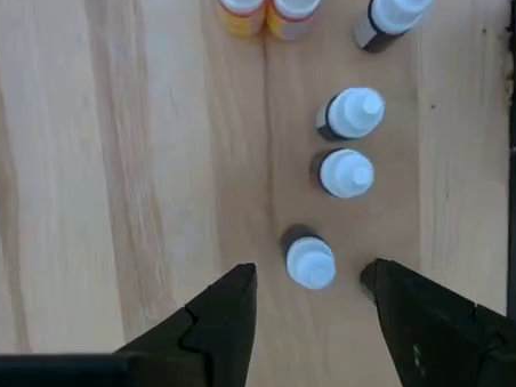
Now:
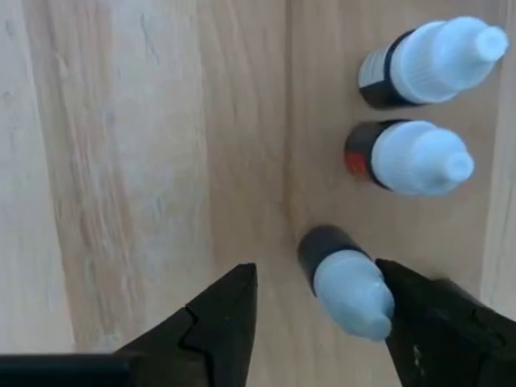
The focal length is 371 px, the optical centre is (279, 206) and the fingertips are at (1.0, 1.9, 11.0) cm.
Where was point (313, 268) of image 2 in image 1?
[286, 251]
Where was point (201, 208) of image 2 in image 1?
[210, 217]
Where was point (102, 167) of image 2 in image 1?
[142, 192]
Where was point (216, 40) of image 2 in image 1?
[218, 105]
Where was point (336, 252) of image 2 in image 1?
[299, 239]
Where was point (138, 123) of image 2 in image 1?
[167, 161]
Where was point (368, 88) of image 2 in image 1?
[320, 128]
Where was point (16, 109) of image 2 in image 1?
[88, 150]
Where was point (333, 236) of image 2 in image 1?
[303, 231]
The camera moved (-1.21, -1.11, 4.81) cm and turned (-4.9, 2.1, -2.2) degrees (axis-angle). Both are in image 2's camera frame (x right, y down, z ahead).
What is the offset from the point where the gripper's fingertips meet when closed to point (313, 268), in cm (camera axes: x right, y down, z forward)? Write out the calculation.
In image 1: (286, 251)
Lens distortion: small
Corrected for the turn = (286, 251) rotated by (4.9, -2.1, 2.2) degrees = (271, 219)
Disparity in y = 219 - 268 = -49 px
Pixels from centre = 219 - 206 = 13 px
Depth = (focal length · move down - pixels from centre · move ahead) / disparity = (371 · (-1.11) - 13 · 4.81) / (-49) = (-411.81 - 62.53) / (-49) = -474.34 / (-49) = 9.7 cm
Right of the camera = (x - centre x) · depth / focal length = (313 - 279) · 9.7 / 371 = 0.9 cm
Down from the camera = (y - centre y) · depth / focal length = (268 - 206) · 9.7 / 371 = 1.6 cm
From the fingertips = (right, down, depth) - fingertips = (0.9, 1.6, 9.7) - (1.0, 1.9, 11.0) = (-0.1, -0.3, -1.3) cm
Between the fingers? yes
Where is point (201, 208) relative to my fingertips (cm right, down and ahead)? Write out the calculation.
In image 1: (210, 217)
Lens distortion: small
Corrected for the turn = (210, 217) rotated by (4.9, -2.1, 2.2) degrees = (196, 182)
Disparity in y = 182 - 208 = -26 px
Pixels from centre = 182 - 206 = -24 px
Depth = (focal length · move down - pixels from centre · move ahead) / disparity = (371 · (-1.11) - (-24) · 4.81) / (-26) = (-411.81 - (-115.44)) / (-26) = -296.37 / (-26) = 11.4 cm
Right of the camera = (x - centre x) · depth / focal length = (201 - 279) · 11.4 / 371 = -2.4 cm
Down from the camera = (y - centre y) · depth / focal length = (208 - 206) · 11.4 / 371 = 0.1 cm
From the fingertips = (right, down, depth) - fingertips = (-2.4, 0.1, 11.4) - (1.0, 1.9, 11.0) = (-3.4, -1.8, 0.4) cm
Between the fingers? maybe
